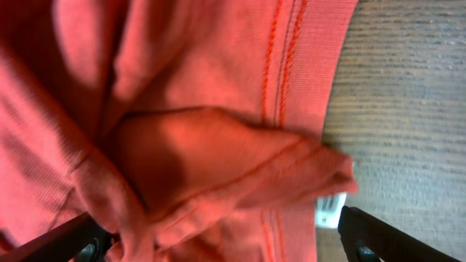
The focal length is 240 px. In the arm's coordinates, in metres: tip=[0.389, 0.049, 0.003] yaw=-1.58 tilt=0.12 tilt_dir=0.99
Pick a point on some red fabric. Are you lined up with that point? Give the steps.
Red fabric: pixel (164, 93)
Spot straight below the gripper: (230, 215)
Offset right in the image ≈ -0.025 m
Offset up in the image ≈ 0.048 m
Image right, in the arm's axes = (cos(yaw), sin(yaw)) = (cos(-1.58), sin(-1.58)) = (-0.009, -1.000)
Image up, in the arm's axes = (-sin(yaw), cos(yaw)) = (1.000, -0.009)
Move = offset right × image right + offset up × image up = -0.025 × (-0.009, -1.000) + 0.048 × (1.000, -0.009) = (0.048, 0.025) m
Goal = tip + move = (0.389, 0.049) + (0.048, 0.025) = (0.437, 0.074) m
Length of the move = √(0.048² + 0.025²) = 0.054 m
Lined up (within 0.02 m)? 0.054 ≥ 0.02, so no
